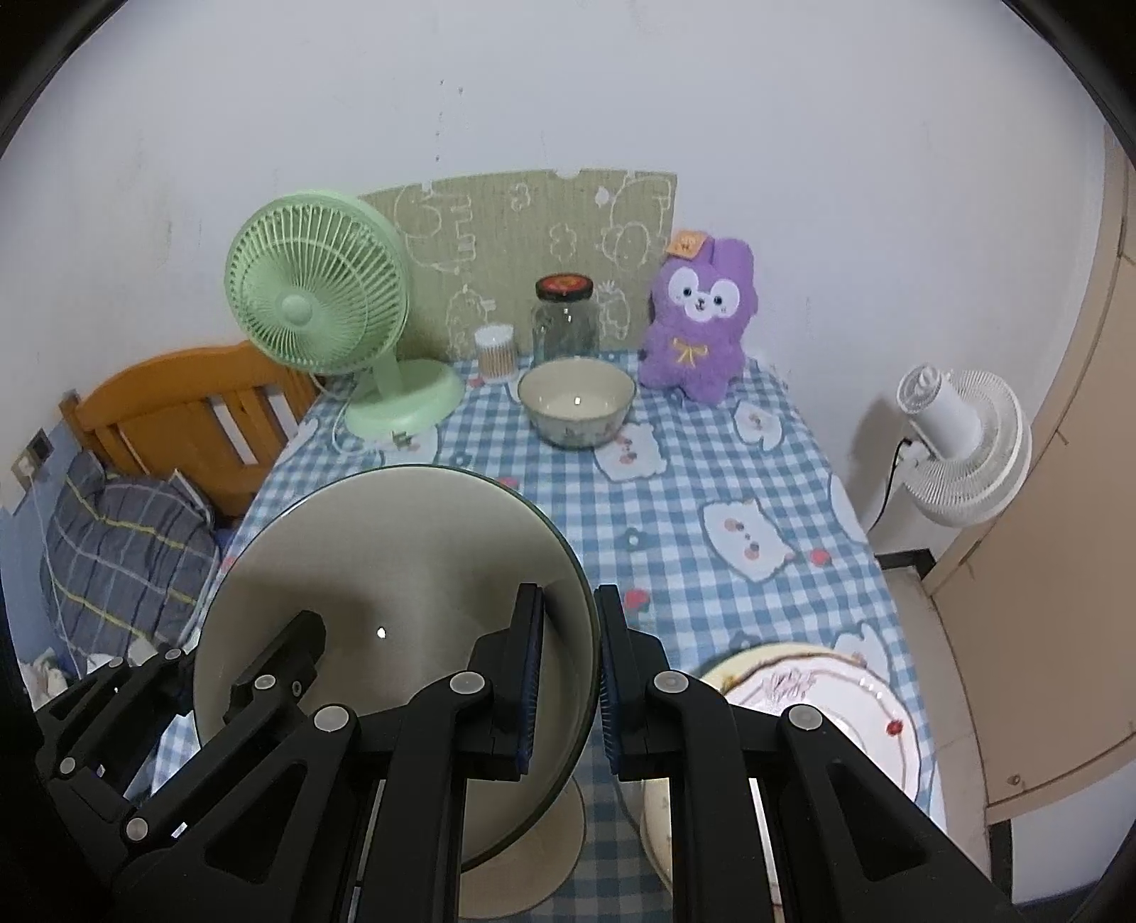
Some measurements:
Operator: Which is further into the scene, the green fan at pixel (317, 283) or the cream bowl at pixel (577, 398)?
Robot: the cream bowl
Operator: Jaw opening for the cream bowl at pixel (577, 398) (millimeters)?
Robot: around 115 mm
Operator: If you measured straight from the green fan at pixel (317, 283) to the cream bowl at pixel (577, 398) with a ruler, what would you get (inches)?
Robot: around 12.1 in
